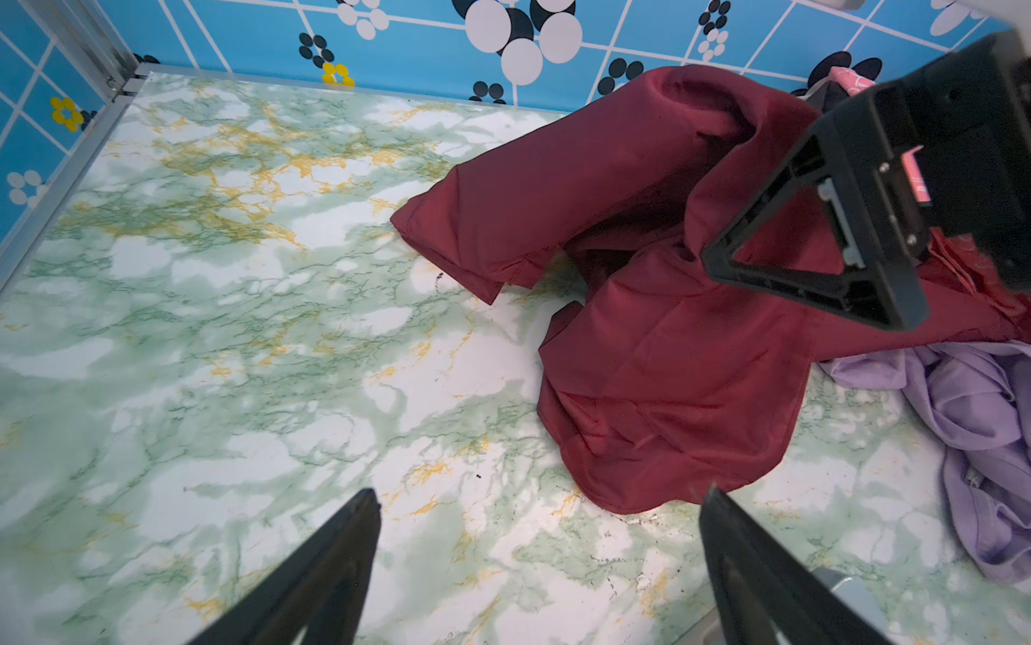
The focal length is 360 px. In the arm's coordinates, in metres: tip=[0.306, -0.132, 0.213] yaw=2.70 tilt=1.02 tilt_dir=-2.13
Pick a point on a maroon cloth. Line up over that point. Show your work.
Maroon cloth: pixel (682, 359)
Going straight down, the gripper lands at: (477, 529)
Error right in the image ≈ 0.106 m
Error up in the image ≈ 0.079 m
Image right, in the arm's axes = (cos(yaw), sin(yaw)) = (cos(2.70), sin(2.70)) = (-0.904, 0.427)
Image up, in the arm's axes = (-sin(yaw), cos(yaw)) = (-0.427, -0.904)
Move = error right × image right + error up × image up = 0.106 × (-0.904, 0.427) + 0.079 × (-0.427, -0.904) = (-0.130, -0.026) m
Goal = tip + move = (0.306, -0.132) + (-0.130, -0.026) = (0.176, -0.158) m
Distance to move = √((-0.130)² + (-0.026)²) = 0.133 m
Lined up before the move (within 0.02 m)? 0.133 ≥ 0.02, so no
